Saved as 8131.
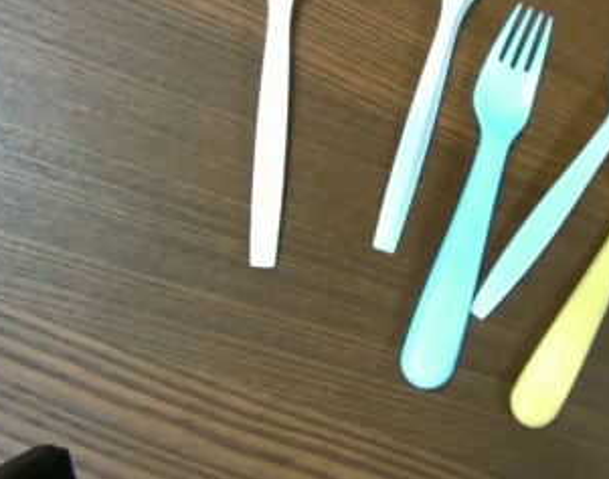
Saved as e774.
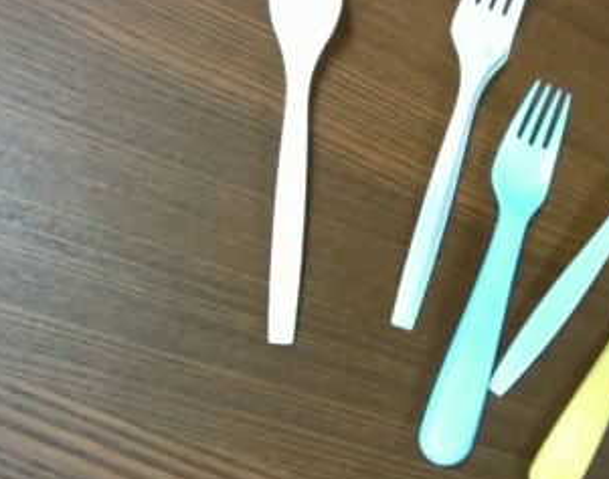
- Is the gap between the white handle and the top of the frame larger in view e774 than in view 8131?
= yes
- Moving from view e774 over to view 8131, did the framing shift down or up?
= down
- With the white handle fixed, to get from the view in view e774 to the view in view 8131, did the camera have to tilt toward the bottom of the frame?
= yes
